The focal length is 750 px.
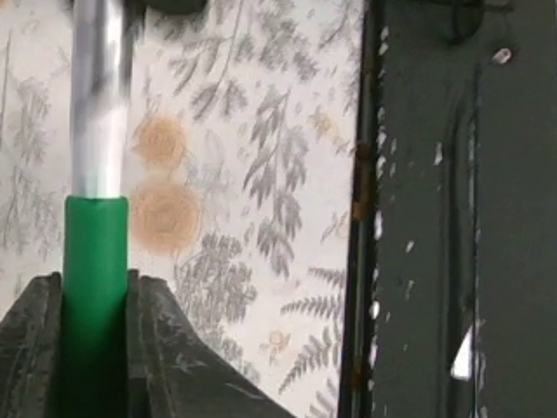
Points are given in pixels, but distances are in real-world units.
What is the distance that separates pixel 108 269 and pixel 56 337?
19 mm

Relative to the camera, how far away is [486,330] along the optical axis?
463 millimetres

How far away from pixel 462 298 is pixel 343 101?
0.435 ft

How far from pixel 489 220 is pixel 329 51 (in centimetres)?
13.7

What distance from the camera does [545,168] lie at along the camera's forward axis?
49.7 centimetres

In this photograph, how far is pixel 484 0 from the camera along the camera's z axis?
1.634 ft

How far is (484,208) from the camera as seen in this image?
1.565 ft

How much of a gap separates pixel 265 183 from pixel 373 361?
0.12 m

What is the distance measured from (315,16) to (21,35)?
17.8cm

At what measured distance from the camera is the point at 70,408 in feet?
0.39

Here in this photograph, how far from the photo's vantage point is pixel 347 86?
465 millimetres

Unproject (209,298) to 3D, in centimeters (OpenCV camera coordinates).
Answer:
(-3.9, 4.9, 41.2)

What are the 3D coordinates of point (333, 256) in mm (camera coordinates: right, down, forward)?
(28, 27, 442)

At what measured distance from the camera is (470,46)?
0.50 meters

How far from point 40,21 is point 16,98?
48 millimetres

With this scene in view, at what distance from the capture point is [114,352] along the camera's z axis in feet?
0.40

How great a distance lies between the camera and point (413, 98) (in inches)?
18.77

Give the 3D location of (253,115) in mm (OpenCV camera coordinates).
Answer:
(-16, -54, 440)
